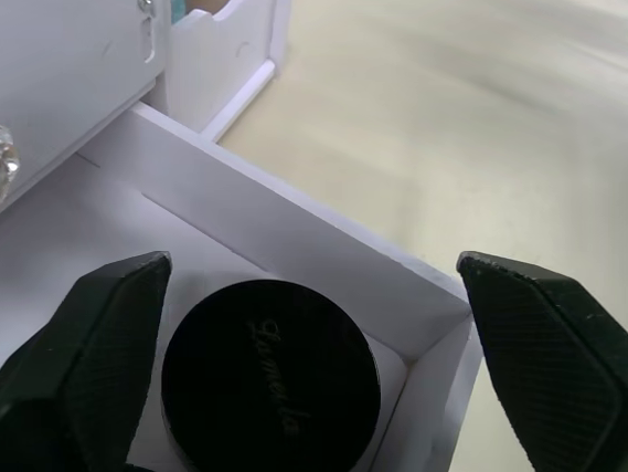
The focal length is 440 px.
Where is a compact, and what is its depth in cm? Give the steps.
Position in the image: (269, 381)
Opposite edges: (163, 389), (380, 389)
Apparent size = 380 - 163 = 217 px
Actual size ≈ 4.3 cm
Distance from the camera = focal length × actual size / apparent size = 440 × 4.3 / 217 = 8.7 cm
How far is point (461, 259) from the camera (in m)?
0.093
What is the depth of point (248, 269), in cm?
14.7
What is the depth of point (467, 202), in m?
0.213
